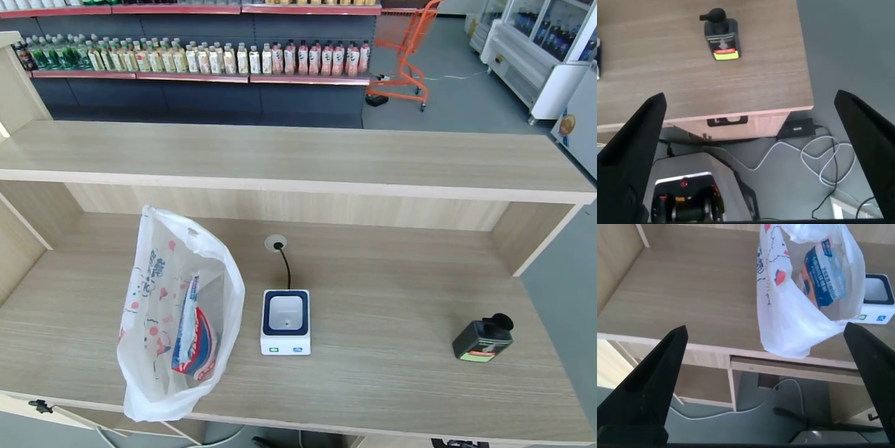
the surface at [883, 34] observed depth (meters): 1.31
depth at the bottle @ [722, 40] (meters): 0.40
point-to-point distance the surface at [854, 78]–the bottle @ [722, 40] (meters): 1.07
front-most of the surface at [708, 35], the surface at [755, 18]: surface at [708, 35]
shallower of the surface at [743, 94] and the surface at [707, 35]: surface at [707, 35]
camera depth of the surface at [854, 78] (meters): 1.24
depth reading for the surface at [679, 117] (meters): 0.46
